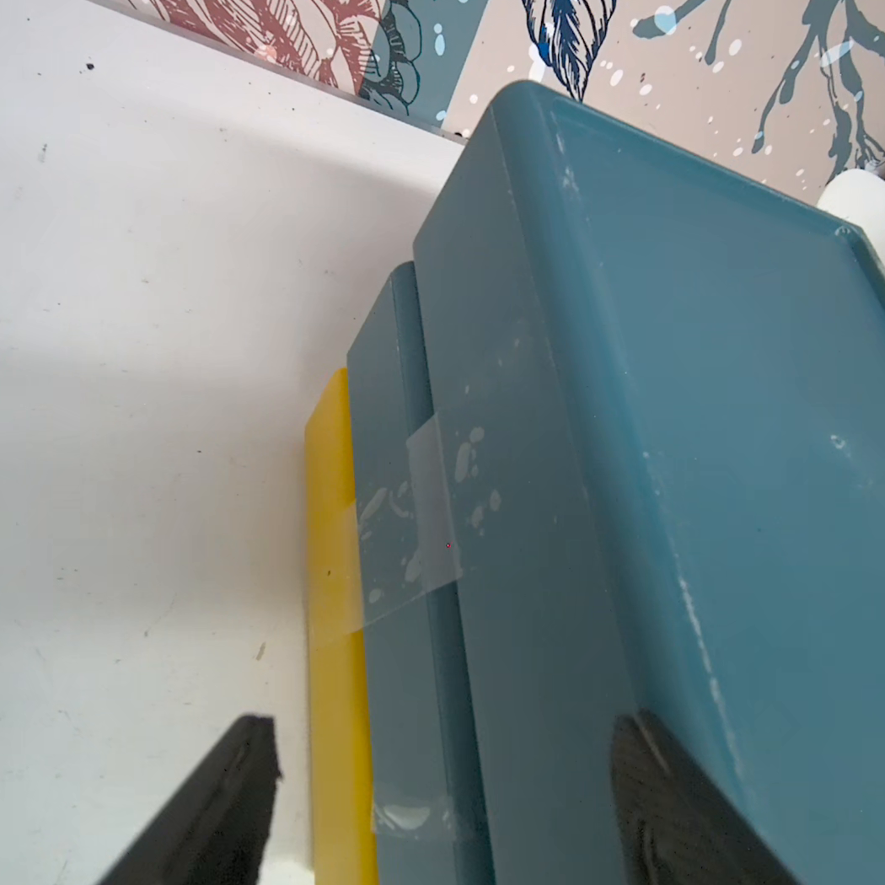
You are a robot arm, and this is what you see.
Relative to where the hand is now, is the yellow slab left or right?
Hmm, left.
Which one, up or down in the camera frame, makes the tool point straight at the yellow slab?
The gripper should go down.
